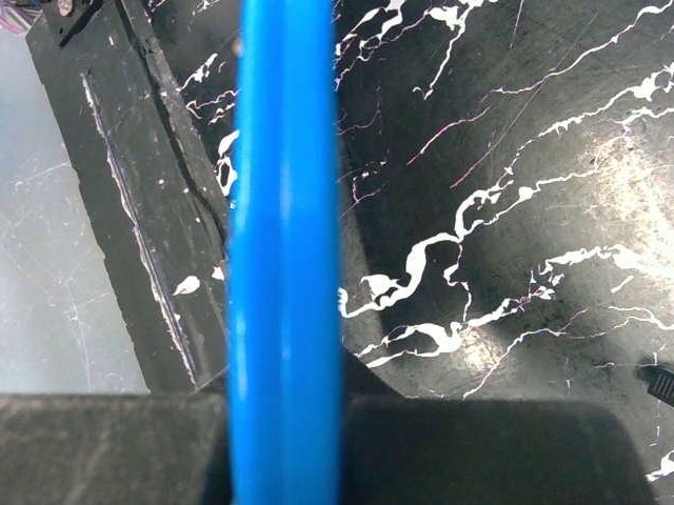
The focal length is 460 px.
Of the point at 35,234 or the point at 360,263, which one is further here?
the point at 35,234

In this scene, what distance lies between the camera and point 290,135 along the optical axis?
0.182ft

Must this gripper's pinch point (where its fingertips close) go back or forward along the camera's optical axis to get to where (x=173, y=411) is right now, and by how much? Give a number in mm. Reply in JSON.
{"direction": "back", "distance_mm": 115}

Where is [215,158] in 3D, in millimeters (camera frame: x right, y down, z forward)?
(-93, -72, 345)

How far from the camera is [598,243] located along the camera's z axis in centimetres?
23.4

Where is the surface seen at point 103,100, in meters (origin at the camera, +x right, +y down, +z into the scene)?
(-0.215, -0.140, 0.405)

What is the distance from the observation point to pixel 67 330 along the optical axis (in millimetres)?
430

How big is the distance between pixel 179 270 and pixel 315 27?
332mm

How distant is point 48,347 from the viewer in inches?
17.52

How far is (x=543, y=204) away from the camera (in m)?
0.244

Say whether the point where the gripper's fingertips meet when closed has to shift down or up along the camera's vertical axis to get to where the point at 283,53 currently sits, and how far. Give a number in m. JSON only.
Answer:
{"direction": "up", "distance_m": 0.045}

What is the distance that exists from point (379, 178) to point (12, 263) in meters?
0.433

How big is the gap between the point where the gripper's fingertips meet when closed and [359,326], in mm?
149

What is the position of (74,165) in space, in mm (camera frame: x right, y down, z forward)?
(-253, -84, 422)

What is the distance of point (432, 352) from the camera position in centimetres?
27.1

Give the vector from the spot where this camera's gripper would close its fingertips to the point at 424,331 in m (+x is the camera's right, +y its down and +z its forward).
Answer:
(0.069, 0.028, 0.125)

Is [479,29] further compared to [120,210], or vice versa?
[120,210]

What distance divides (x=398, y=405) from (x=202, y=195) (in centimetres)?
34.3

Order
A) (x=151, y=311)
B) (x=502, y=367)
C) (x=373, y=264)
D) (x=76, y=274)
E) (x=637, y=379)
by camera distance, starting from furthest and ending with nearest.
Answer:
(x=76, y=274) > (x=151, y=311) > (x=373, y=264) > (x=502, y=367) > (x=637, y=379)

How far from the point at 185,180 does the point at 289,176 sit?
332 millimetres

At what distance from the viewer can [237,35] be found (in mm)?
334

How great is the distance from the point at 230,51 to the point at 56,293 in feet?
0.970

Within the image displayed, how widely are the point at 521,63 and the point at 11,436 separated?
27.4 centimetres

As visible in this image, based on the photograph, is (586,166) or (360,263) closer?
(586,166)

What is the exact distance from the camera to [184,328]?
36.2 centimetres

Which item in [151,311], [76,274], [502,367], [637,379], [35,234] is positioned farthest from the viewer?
[35,234]

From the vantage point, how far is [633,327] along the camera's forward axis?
0.227 metres
